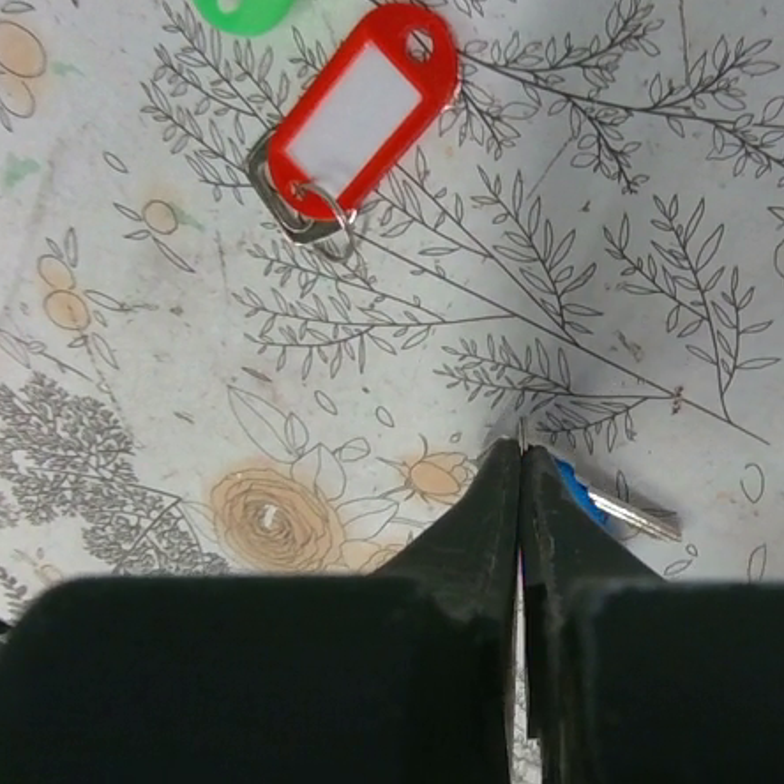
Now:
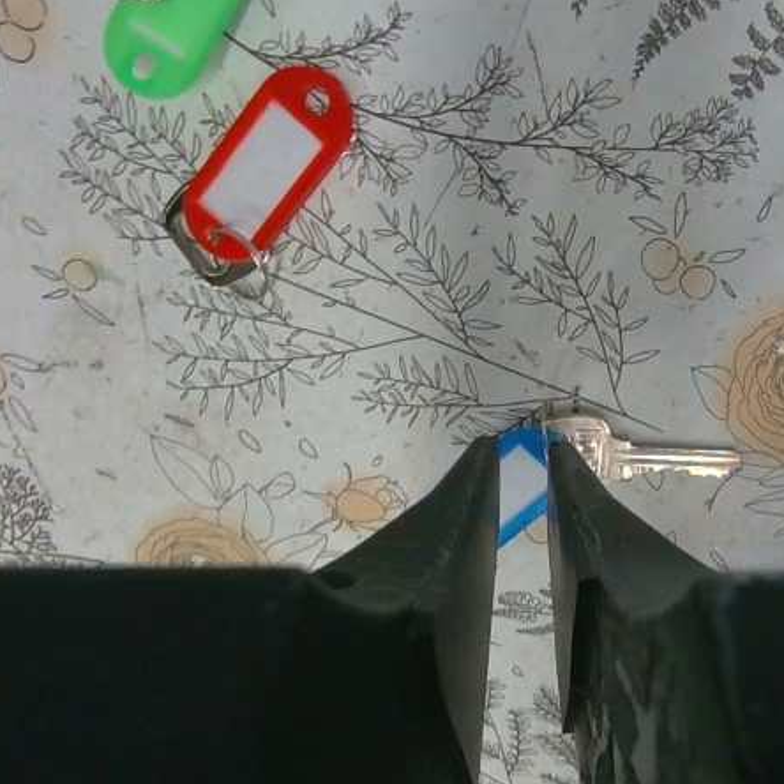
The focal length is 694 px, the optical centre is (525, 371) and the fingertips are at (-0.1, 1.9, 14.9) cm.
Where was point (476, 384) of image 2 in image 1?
[569, 372]
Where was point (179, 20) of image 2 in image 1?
out of view
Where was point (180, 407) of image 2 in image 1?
[258, 361]
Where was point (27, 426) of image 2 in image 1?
[109, 363]
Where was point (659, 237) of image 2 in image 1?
out of view
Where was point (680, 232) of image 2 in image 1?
out of view
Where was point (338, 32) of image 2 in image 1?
out of view
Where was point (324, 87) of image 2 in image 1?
[428, 28]
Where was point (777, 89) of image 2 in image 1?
out of view
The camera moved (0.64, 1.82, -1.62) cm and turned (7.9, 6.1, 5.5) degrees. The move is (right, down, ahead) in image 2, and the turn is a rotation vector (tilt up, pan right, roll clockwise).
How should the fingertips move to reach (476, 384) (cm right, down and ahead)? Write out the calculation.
In image 1: (569, 372)
Lens distortion: small
With the camera's turn undone = (569, 372) rotated by (-7.9, -6.1, -5.5) degrees = (500, 467)
Shift in y = 467 - 384 = 83 px
Pixels from centre = 467 - 371 = 96 px
Depth = (focal length * move down - pixels from centre * move ahead) / shift = (694 * 1.82 - 96 * (-1.62)) / 83 = (1263.08 - (-155.52)) / 83 = 1418.6 / 83 = 17.1 cm
Right of the camera = (x - centre x) * depth / focal length = (476 - 525) * 17.1 / 694 = -1.2 cm
Down from the camera = (y - centre y) * depth / focal length = (384 - 371) * 17.1 / 694 = 0.3 cm
From the fingertips = (right, down, depth) - fingertips = (-1.2, 0.3, 17.1) - (-0.1, 1.9, 14.9) = (-1.1, -1.6, 2.2) cm
Is that point where the fingertips would close? no
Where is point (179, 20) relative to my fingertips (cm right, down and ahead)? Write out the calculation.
In image 1: out of view, so can't triangulate
Depth by eye: about 13.7 cm
Right of the camera = (x - centre x) * depth / focal length = (179 - 525) * 13.7 / 694 = -6.8 cm
Down from the camera = (y - centre y) * depth / focal length = (20 - 371) * 13.7 / 694 = -6.9 cm
From the fingertips = (right, down, depth) - fingertips = (-6.8, -6.9, 13.7) - (-0.1, 1.9, 14.9) = (-6.7, -8.8, -1.2) cm
Is that point where the fingertips would close? no
